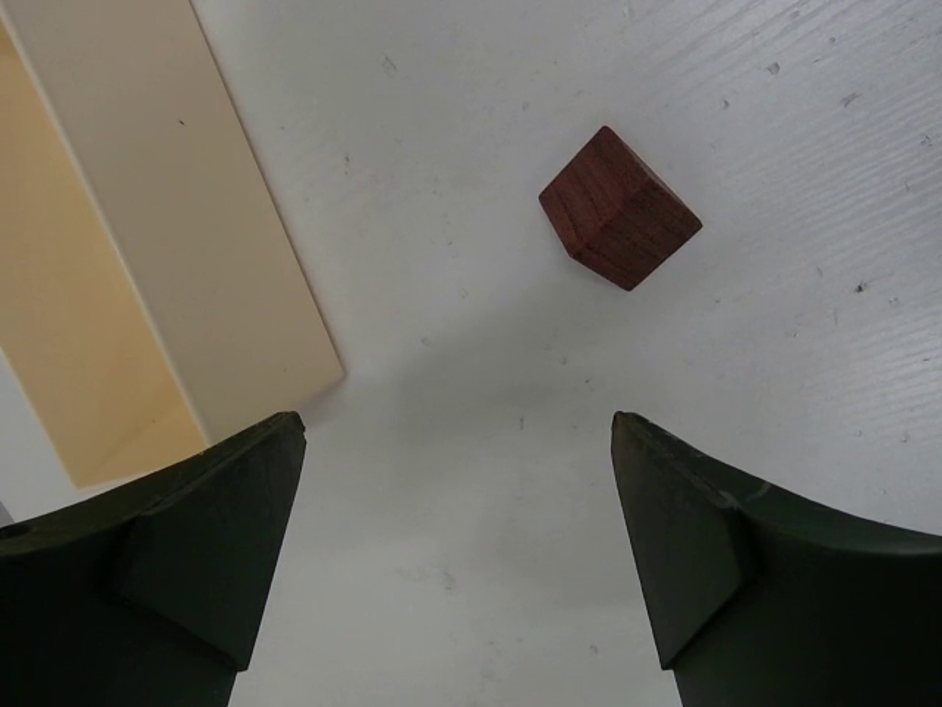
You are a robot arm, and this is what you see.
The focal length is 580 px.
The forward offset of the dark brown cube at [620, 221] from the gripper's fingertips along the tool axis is 4.7 centimeters.
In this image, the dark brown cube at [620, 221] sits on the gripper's right.
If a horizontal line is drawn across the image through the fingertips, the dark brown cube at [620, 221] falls above it.
